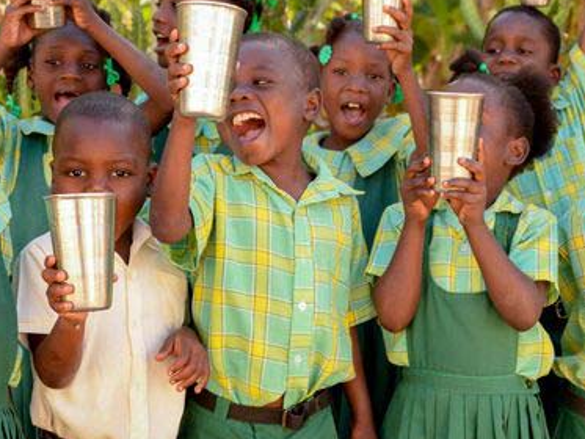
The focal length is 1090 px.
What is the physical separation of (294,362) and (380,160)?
825 millimetres

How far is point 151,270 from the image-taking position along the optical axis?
9.35 ft

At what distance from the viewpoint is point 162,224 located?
2.60 meters

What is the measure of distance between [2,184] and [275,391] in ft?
3.66

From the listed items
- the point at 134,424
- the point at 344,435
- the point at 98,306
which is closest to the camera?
the point at 98,306

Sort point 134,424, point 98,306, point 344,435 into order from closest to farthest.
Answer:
point 98,306, point 134,424, point 344,435

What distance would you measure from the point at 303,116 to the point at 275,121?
11 cm

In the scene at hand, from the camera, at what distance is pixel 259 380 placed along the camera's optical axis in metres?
2.77

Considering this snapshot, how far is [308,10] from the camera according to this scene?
4973 mm

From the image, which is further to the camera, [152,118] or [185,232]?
[152,118]

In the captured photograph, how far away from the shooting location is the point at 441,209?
9.72 feet

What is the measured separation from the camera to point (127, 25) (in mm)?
4975

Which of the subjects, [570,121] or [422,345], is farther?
[570,121]

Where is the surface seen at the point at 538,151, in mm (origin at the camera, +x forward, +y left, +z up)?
(3145, -714, 198)

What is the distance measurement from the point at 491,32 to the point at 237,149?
47.7 inches

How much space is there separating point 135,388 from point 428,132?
0.97m

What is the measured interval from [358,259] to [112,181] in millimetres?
704

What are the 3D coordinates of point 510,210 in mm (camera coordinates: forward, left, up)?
(2886, -581, 23)

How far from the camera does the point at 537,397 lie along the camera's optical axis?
2960 millimetres

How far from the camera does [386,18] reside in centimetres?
275

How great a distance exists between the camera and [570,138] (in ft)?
11.7

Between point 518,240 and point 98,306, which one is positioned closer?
point 98,306

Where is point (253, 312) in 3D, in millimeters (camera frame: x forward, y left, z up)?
(2780, 99, -238)
